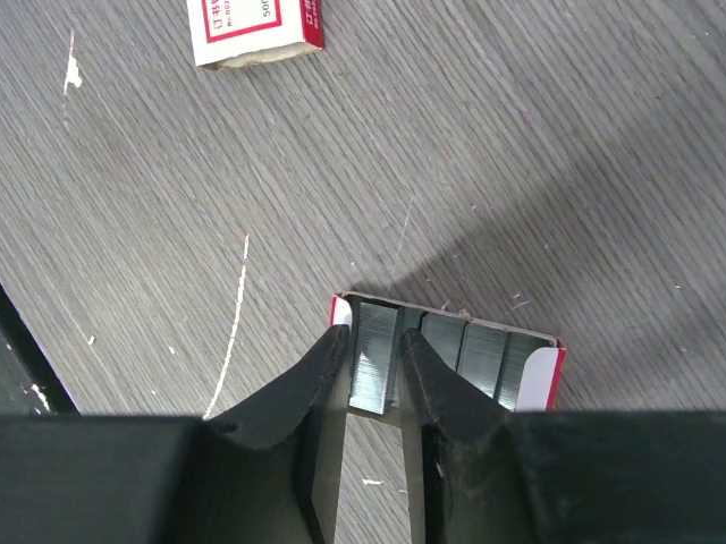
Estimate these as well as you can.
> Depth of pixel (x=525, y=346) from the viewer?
Approximately 13.7 centimetres
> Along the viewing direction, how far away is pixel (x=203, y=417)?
Approximately 19.8 centimetres
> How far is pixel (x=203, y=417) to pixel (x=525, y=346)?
Approximately 13.1 centimetres
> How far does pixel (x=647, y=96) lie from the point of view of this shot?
Approximately 12.3 centimetres
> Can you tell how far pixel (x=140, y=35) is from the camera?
Approximately 17.7 centimetres
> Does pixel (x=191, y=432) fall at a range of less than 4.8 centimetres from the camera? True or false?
True
